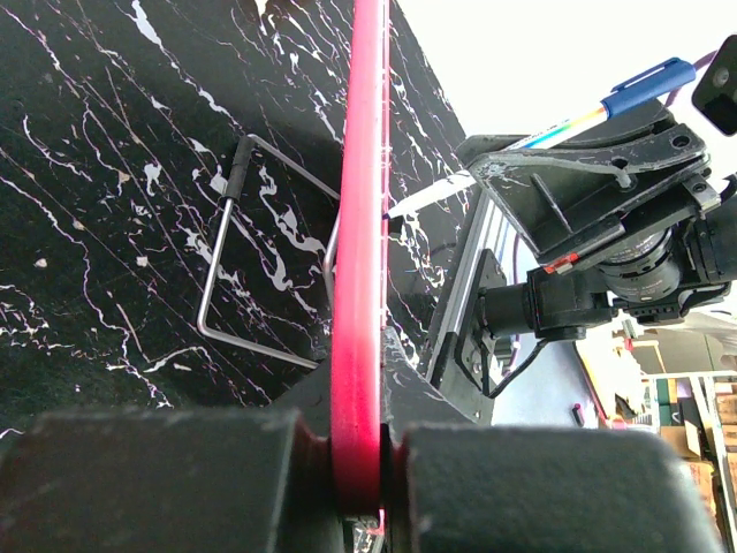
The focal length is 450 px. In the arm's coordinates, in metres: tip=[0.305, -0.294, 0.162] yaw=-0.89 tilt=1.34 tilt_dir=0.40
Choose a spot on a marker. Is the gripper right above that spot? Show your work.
Marker: pixel (669, 75)
Going straight down, the gripper lands at: (147, 375)
Error right in the picture ≈ 0.110 m
Error up in the picture ≈ 0.135 m
Picture right, in the arm's axes = (cos(yaw), sin(yaw)) = (cos(-0.89), sin(-0.89)) = (0.629, -0.777)
Picture up, in the arm's axes = (-sin(yaw), cos(yaw)) = (0.777, 0.629)
Move = error right * picture right + error up * picture up = 0.110 * (0.629, -0.777) + 0.135 * (0.777, 0.629) = (0.174, -0.001) m
Goal = tip + move = (0.305, -0.294) + (0.174, -0.001) = (0.479, -0.295) m
Length of the move = sqrt(0.174^2 + (-0.001)^2) = 0.174 m
Lined up (within 0.02 m)? 0.174 >= 0.02, so no
